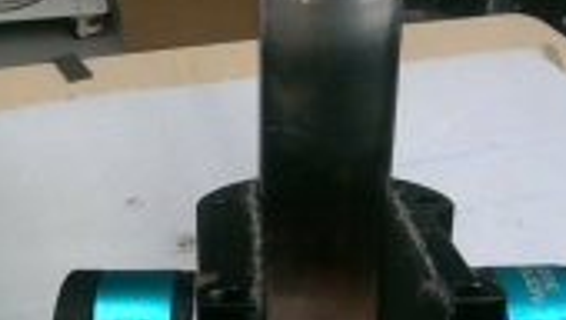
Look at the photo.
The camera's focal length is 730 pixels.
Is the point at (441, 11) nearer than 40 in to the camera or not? No.
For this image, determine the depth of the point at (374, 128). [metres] 0.08 m.
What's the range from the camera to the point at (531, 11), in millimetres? 1487 mm.
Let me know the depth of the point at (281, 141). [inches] 3 in.
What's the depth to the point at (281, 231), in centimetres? 8 cm.
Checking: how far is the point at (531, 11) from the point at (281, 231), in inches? 60 in.
